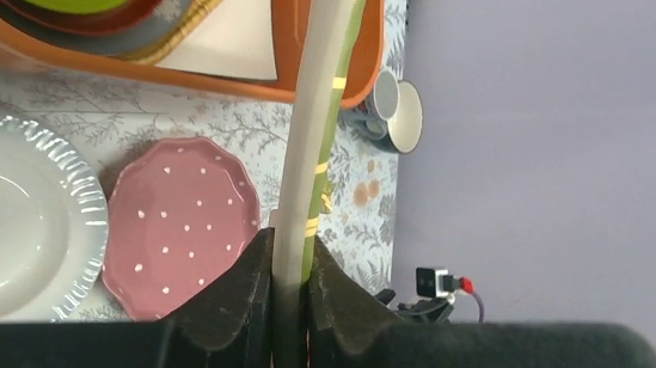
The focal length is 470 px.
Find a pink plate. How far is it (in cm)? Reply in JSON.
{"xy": [185, 201], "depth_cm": 48.6}
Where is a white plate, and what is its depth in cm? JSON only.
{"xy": [14, 203], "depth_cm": 36.2}
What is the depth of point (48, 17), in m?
0.321
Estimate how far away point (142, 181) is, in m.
0.447
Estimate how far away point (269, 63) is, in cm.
51.1
